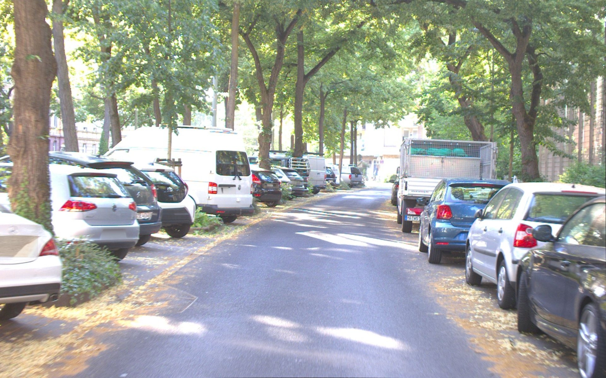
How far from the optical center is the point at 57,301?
9.94 meters

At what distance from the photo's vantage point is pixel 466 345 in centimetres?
969

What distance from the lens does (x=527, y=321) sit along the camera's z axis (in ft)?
33.6

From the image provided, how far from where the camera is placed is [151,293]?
13.6 metres

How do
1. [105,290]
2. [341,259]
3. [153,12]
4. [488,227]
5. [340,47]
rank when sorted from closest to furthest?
1. [105,290]
2. [488,227]
3. [341,259]
4. [153,12]
5. [340,47]

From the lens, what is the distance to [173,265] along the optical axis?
17.1m

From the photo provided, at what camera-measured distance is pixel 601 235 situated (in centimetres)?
831

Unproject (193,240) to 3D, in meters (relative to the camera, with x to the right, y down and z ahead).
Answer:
(-2.21, 1.13, 22.07)

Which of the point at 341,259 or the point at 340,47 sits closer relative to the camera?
the point at 341,259

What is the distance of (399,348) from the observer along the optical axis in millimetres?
9433

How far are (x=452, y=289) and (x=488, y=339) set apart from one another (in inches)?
170

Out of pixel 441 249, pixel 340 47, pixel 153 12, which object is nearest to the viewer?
pixel 441 249

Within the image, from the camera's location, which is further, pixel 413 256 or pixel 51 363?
pixel 413 256

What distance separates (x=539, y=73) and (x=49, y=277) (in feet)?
97.6

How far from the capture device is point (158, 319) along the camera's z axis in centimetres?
1131

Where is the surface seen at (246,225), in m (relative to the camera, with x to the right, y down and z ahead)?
(-1.44, 1.05, 28.70)

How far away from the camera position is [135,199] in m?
16.2

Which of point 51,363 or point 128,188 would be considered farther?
point 128,188

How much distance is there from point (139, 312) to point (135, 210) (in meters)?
4.33

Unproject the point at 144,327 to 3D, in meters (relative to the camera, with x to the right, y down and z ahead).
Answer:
(-1.54, 1.40, 10.64)

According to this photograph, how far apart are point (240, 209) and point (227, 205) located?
51 centimetres

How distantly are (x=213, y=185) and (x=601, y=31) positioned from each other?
12452mm

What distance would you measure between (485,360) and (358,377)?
138 cm
